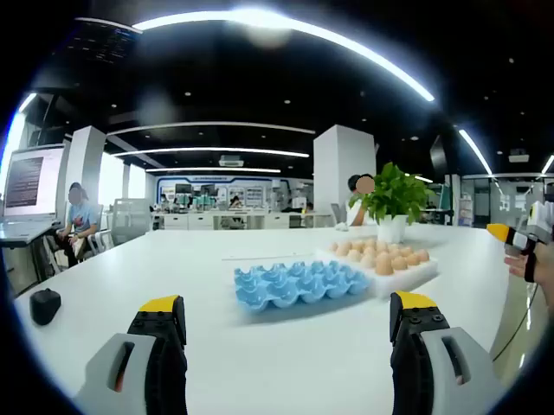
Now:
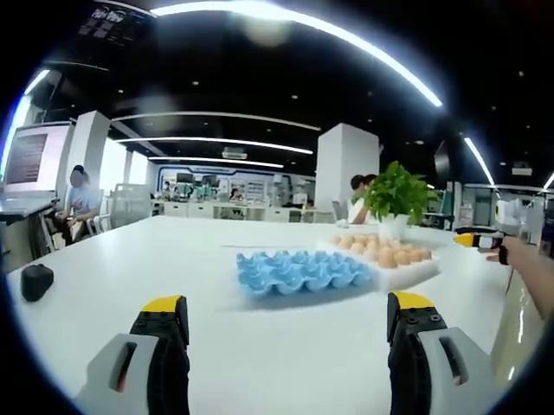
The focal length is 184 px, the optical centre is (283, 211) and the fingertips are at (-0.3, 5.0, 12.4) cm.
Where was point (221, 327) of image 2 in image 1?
[221, 342]
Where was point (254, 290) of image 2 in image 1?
[251, 306]
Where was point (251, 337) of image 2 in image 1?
[250, 351]
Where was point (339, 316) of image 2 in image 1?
[335, 326]
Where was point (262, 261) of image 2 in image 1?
[259, 276]
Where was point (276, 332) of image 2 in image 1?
[273, 345]
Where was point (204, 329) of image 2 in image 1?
[205, 345]
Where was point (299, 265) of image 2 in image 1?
[295, 278]
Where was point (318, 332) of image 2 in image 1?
[314, 344]
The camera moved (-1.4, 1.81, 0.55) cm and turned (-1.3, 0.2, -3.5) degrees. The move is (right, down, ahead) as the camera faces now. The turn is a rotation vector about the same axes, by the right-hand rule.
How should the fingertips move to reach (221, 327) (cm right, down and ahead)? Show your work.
Match in image 1: (221, 342)
Lens distortion: too large to triangulate
Depth by eye ~ 17.0 cm
Right of the camera ~ -7.1 cm
Down from the camera ~ 13.2 cm
Offset = (right, down, depth) - fingertips = (-7.1, 13.2, 17.0) - (-0.3, 5.0, 12.4) = (-6.8, 8.2, 4.6) cm
If I closed now, would that point be between the fingertips? no
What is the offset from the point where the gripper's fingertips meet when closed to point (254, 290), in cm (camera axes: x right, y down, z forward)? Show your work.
Match in image 1: (251, 306)
Lens distortion: too large to triangulate
Depth by eye ~ 22.9 cm
Right of the camera ~ -4.0 cm
Down from the camera ~ 10.7 cm
Offset = (right, down, depth) - fingertips = (-4.0, 10.7, 22.9) - (-0.3, 5.0, 12.4) = (-3.7, 5.7, 10.5) cm
If I closed now, would that point be between the fingertips? no
